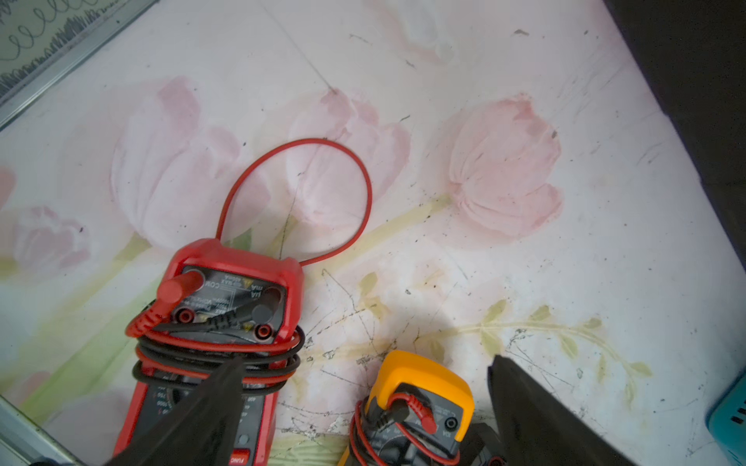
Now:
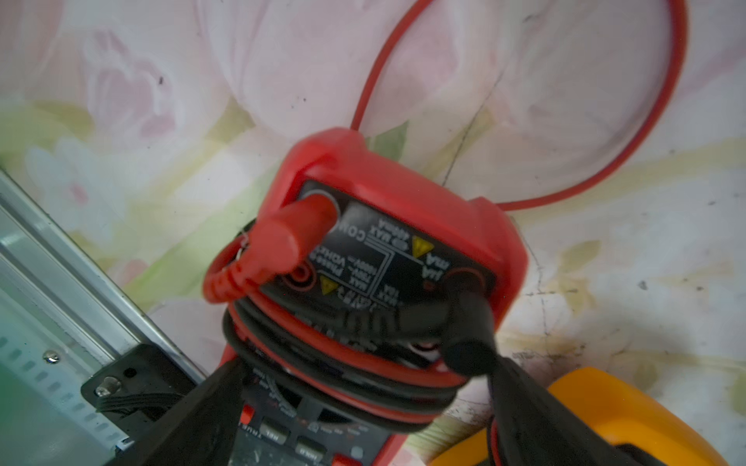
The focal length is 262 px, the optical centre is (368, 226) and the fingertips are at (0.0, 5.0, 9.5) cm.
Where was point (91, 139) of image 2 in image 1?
[14, 277]
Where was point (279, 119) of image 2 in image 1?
[169, 239]
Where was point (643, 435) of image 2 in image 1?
[408, 374]
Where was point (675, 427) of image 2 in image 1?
[427, 366]
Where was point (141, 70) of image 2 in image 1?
[66, 225]
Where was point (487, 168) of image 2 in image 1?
[301, 245]
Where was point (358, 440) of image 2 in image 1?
[241, 427]
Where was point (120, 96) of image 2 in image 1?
[45, 243]
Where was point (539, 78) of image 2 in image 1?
[313, 198]
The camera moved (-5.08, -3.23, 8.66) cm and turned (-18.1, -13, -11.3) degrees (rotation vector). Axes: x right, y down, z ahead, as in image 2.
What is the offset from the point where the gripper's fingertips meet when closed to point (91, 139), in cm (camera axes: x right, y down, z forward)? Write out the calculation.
In image 1: (14, 277)
Lens distortion: small
Without the rotation = (14, 277) rotated by (18.1, 13, 11.3) degrees = (143, 140)
Disparity in x = 143 - 91 = 52 px
Pixels from centre = 143 - 368 = -225 px
Depth = (focal length * move right - pixels from centre * move ahead) / disparity = (262 * (-5.08) - (-225) * 8.66) / 52 = (-1330.96 - (-1948.5)) / 52 = 617.54 / 52 = 11.9 cm
Right of the camera ~ -12.6 cm
Down from the camera ~ -3.7 cm
From the fingertips = (right, down, depth) - fingertips = (-12.6, -3.7, 11.9) - (0.0, 5.0, 9.5) = (-12.6, -8.7, 2.4) cm
Between the fingers? no
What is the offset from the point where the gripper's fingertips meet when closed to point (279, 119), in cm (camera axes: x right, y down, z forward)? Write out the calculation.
In image 1: (169, 239)
Lens distortion: small
Without the rotation = (169, 239) rotated by (18.1, 13, 11.3) degrees = (251, 127)
Disparity in x = 251 - 279 = -28 px
Pixels from centre = 251 - 368 = -117 px
Depth = (focal length * move right - pixels from centre * move ahead) / disparity = (262 * (-5.08) - (-117) * 8.66) / (-28) = (-1330.96 - (-1013.22)) / (-28) = -317.74 / (-28) = 11.3 cm
Right of the camera ~ -3.9 cm
Down from the camera ~ -4.4 cm
From the fingertips = (right, down, depth) - fingertips = (-3.9, -4.4, 11.3) - (0.0, 5.0, 9.5) = (-3.9, -9.4, 1.8) cm
Between the fingers? no
